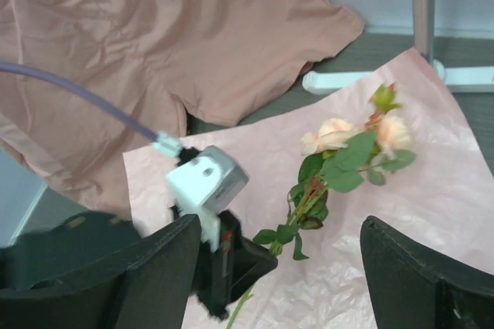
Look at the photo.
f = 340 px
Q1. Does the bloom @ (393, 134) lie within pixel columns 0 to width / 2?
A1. no

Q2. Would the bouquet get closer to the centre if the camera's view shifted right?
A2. yes

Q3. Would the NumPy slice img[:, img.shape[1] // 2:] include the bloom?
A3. yes

